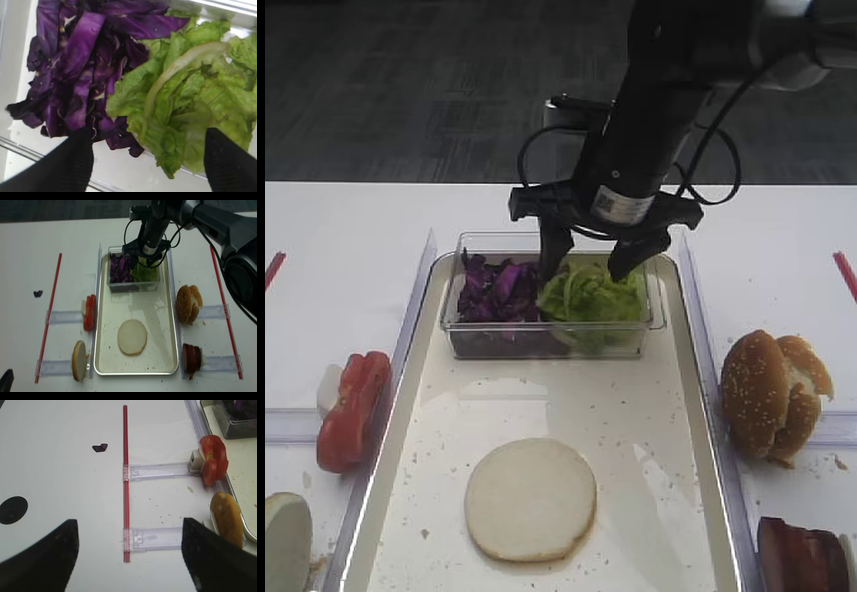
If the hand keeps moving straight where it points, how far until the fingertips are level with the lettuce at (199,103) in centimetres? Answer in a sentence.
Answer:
Along the gripper's pointing direction, the lettuce at (199,103) lies ahead of the fingertips by 4.5 centimeters.
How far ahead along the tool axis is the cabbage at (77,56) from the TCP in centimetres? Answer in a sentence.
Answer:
To be level with the cabbage at (77,56), the gripper must still advance 7.0 centimeters.
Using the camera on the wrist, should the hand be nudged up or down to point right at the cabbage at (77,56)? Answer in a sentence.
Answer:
In my own camera frame, to point at the cabbage at (77,56) I have to go up.
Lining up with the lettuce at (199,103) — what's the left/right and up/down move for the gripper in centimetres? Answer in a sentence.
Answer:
For the TCP to aim directly at the lettuce at (199,103), the required in-plane correction is 3.6 centimeters right and 0.1 centimeters up.
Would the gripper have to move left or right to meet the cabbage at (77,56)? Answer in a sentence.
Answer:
To line up with the cabbage at (77,56), the gripper must shift left.
